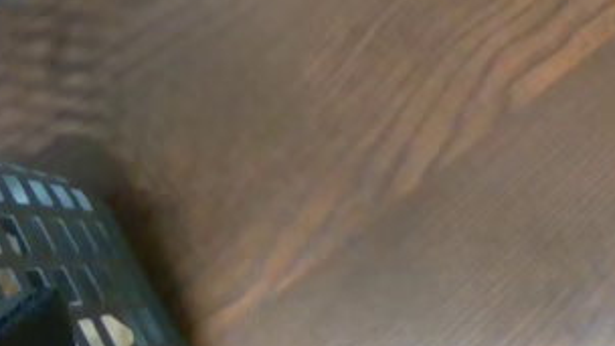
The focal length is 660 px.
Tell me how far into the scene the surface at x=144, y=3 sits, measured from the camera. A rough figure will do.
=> ~565mm
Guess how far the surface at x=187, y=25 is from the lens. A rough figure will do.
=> ~551mm
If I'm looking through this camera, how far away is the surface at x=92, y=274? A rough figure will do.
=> ~469mm
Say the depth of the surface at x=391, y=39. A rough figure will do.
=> ~494mm
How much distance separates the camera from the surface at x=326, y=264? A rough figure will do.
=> ~501mm
